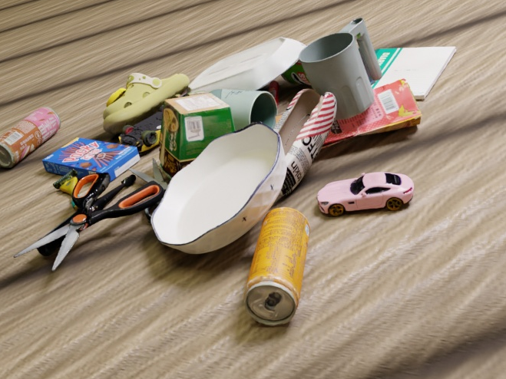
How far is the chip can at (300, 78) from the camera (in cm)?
119.5
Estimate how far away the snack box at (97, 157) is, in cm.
118.9
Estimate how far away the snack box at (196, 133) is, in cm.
106.0
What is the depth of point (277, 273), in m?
0.756
